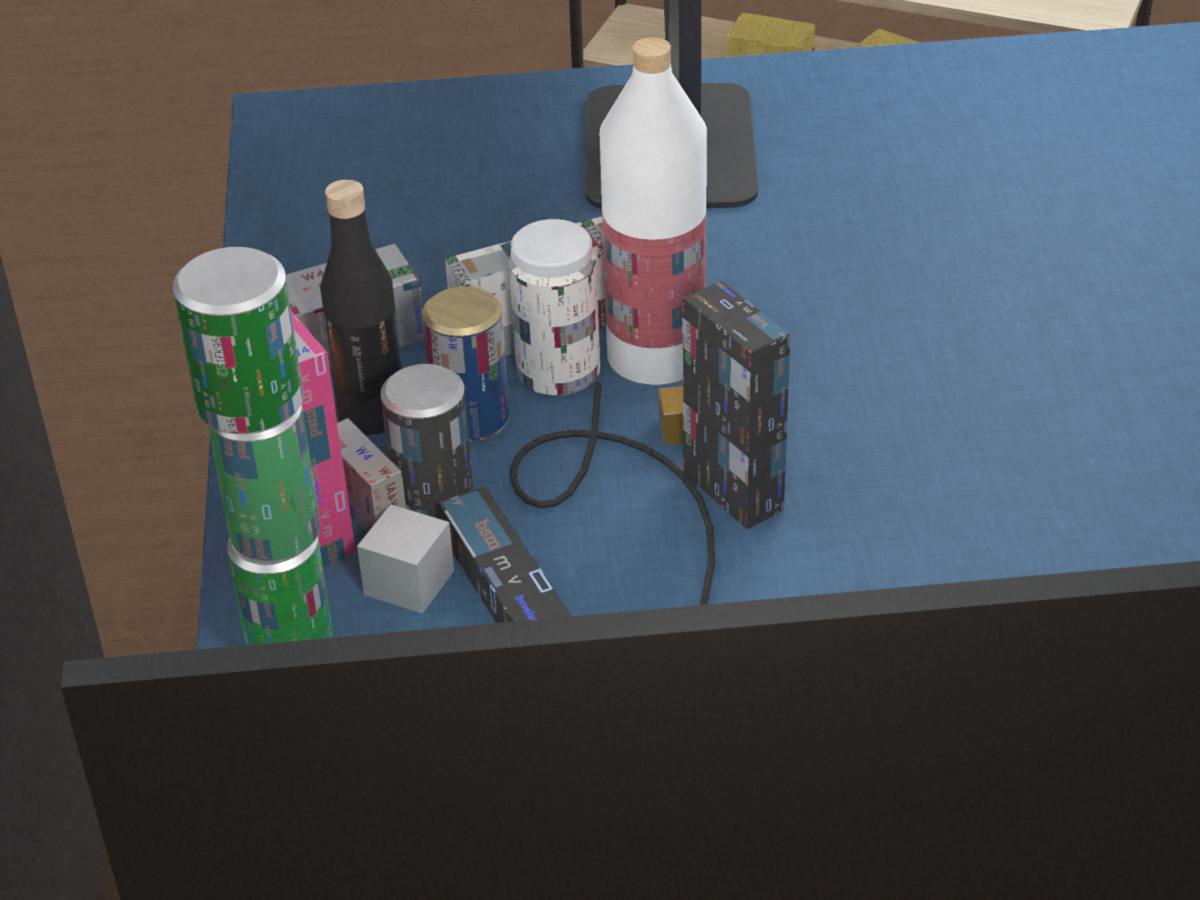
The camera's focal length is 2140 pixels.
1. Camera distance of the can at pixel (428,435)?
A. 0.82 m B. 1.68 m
B
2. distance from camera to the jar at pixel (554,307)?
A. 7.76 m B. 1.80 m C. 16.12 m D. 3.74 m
B
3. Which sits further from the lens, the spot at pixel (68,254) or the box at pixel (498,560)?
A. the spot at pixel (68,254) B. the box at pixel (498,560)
A
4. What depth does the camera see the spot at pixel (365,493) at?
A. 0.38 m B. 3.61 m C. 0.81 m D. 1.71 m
D
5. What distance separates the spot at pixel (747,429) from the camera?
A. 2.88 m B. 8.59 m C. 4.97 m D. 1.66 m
D
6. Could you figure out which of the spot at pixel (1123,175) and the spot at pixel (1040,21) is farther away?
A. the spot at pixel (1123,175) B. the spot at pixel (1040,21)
B
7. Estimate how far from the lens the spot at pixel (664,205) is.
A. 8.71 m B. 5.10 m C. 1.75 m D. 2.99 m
C
